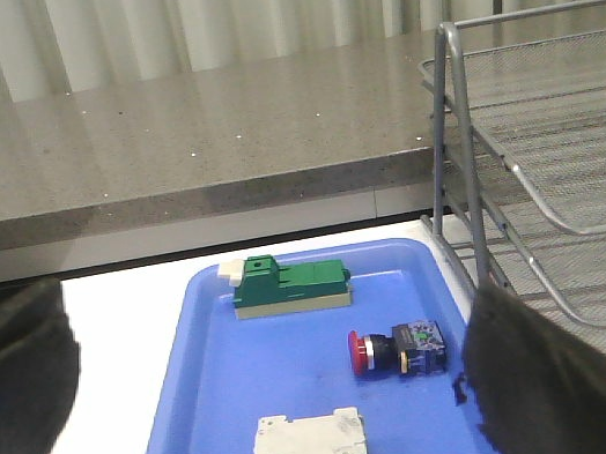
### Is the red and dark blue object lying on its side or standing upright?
Lying on its side

### The point at (394, 350) — depth? Answer in centimeters.
48.1 cm

### Depth of the point at (340, 334) from the viewer? Answer in centimeters.
54.3 cm

### I need to know: is the point at (190, 270) nearer the camera than the point at (392, 50) is? Write 1 for yes and 0 for no.
1

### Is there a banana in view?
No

### Any idea how far the point at (133, 376) is from the point at (394, 350)? Answer in centimeters.
24.5 cm

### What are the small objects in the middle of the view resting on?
A blue tray on a white surface

